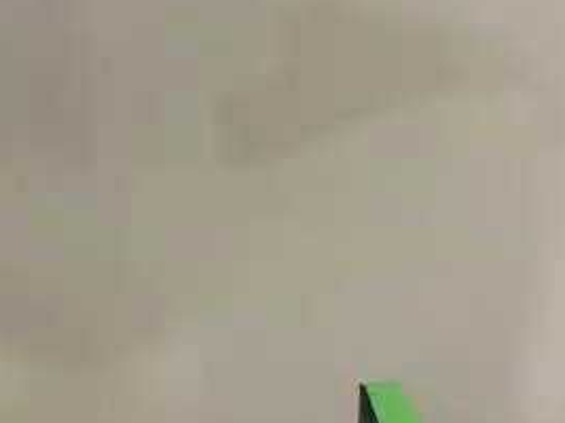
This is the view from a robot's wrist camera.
Find the depth of the surface at 7,305. [cm] Digits only.
Answer: 22.4
Guess how far the surface at 117,216 is from the lens. [cm] Digits only.
Answer: 21.7
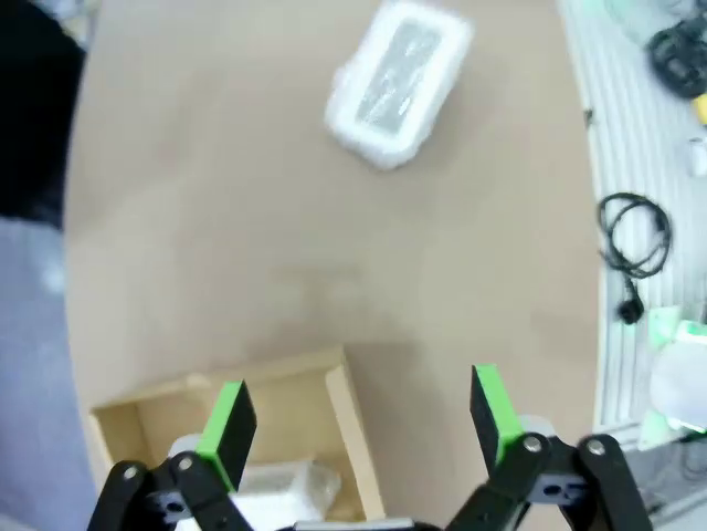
Find the depth of the surface at 435,478. [cm] Digits only.
Answer: 37.7
Guess how far the surface at 492,29 is from the lens. [cm] Digits only.
Answer: 37.6
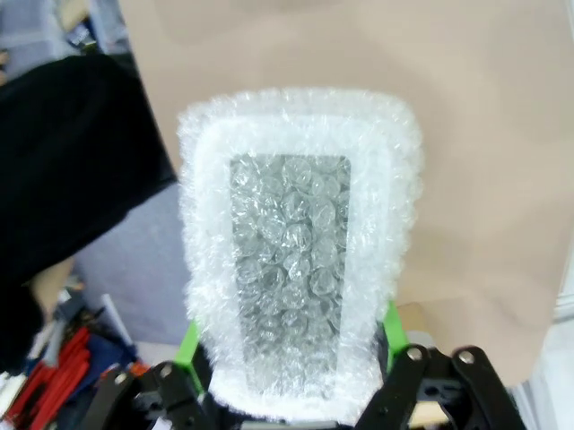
Find the depth of the surface at 152,392. [cm] Digits only.
Answer: 9.2
Guess how far the surface at 23,89 is from the lens. [cm] Digits only.
Answer: 32.5
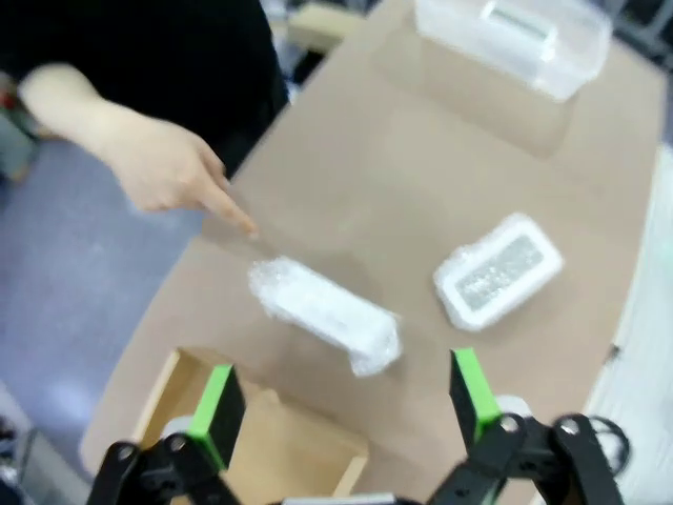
Find the depth of the surface at 9,241. [cm] Digits only.
Answer: 160.7
Guess how far the surface at 345,136 is from the lens. [cm] Digits only.
Answer: 53.8
